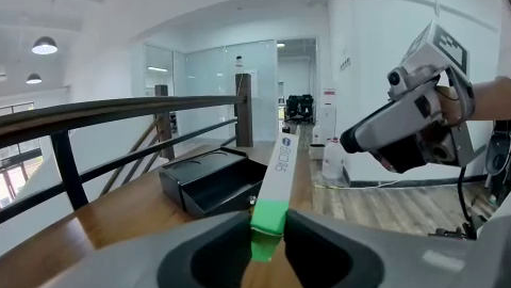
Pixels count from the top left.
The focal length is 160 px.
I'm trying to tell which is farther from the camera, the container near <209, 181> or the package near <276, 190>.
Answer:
The container
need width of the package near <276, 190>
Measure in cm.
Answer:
About 2.1cm
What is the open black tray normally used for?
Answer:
holding small items
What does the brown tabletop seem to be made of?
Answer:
It seems to be made of wood.
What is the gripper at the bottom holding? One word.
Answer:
package
